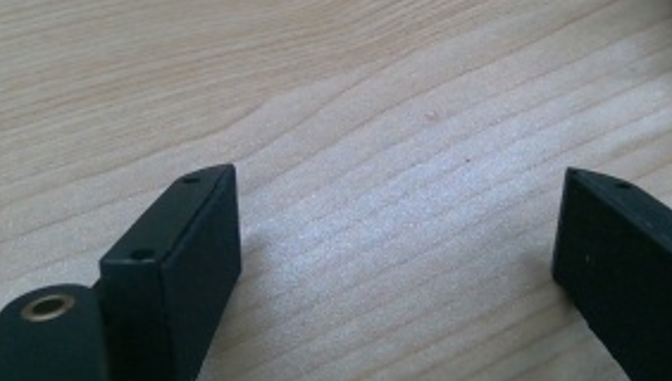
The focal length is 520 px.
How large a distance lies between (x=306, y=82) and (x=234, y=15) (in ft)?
0.10

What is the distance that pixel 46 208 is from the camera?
0.398 ft

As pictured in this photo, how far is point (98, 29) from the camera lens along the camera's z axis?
0.475ft

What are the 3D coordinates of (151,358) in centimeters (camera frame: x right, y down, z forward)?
(-2.3, 2.1, 6.6)

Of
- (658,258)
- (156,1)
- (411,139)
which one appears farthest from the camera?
(156,1)

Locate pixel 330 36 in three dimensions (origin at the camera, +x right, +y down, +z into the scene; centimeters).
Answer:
(-0.2, -4.3, 14.3)

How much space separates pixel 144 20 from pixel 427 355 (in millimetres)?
117

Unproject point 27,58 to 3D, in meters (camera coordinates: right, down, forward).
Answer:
(-0.084, -0.036, 0.141)

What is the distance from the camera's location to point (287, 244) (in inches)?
4.60

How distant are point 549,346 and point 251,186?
0.243 ft

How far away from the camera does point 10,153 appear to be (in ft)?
0.42

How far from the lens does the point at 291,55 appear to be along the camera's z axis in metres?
0.14

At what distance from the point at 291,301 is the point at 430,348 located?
30mm

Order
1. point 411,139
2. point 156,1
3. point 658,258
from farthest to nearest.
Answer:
point 156,1 > point 411,139 > point 658,258

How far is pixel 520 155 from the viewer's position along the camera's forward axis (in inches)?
4.97

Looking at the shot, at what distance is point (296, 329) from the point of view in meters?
0.11

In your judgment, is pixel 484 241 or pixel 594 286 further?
pixel 484 241

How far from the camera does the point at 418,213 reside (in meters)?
0.12

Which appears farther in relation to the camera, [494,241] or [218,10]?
[218,10]

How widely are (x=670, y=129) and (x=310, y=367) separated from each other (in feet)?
0.35

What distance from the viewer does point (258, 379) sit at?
10.4 cm

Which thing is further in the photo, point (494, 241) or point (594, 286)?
point (494, 241)

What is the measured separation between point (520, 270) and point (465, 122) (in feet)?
0.13
